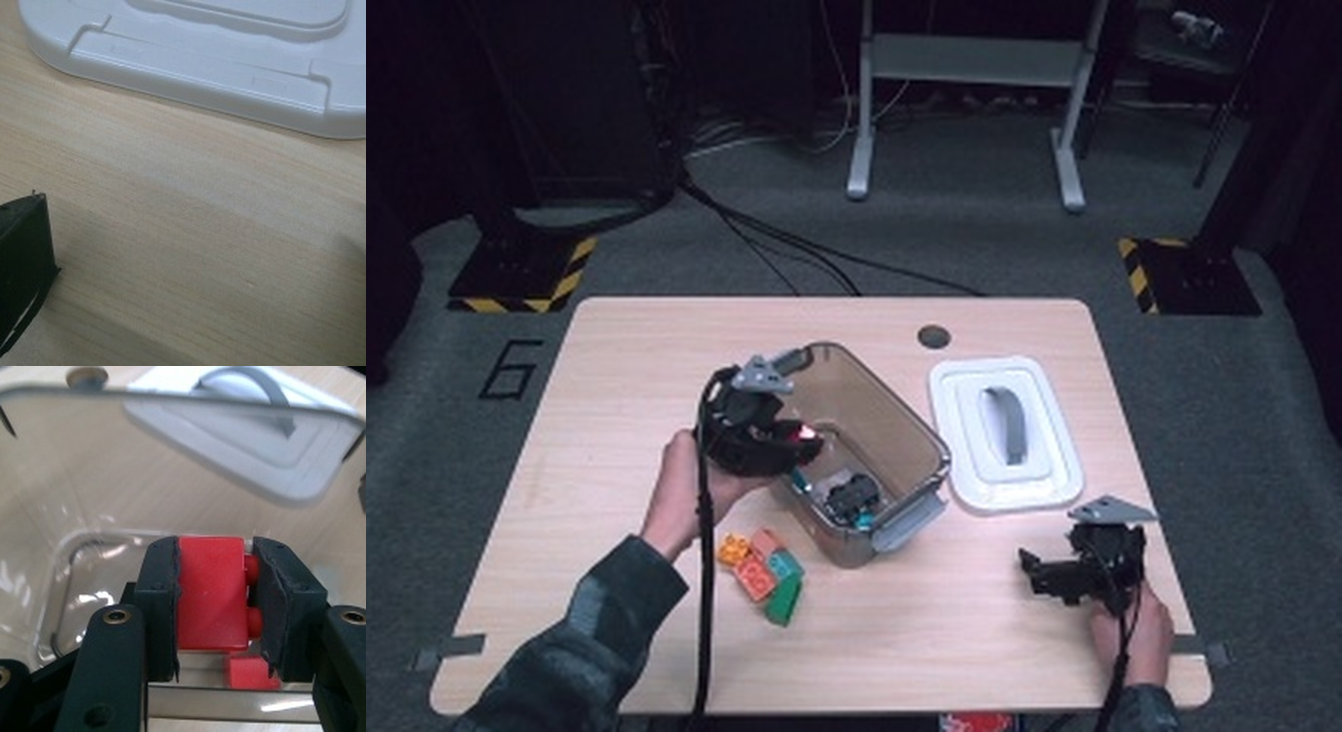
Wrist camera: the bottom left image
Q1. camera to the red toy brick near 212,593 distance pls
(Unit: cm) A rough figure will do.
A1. 10 cm

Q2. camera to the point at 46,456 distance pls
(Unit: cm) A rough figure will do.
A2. 22 cm

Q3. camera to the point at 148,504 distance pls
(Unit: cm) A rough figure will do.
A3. 31 cm

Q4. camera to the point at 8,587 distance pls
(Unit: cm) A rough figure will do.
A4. 22 cm

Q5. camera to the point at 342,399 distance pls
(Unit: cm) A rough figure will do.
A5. 40 cm

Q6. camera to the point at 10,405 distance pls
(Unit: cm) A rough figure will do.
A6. 19 cm

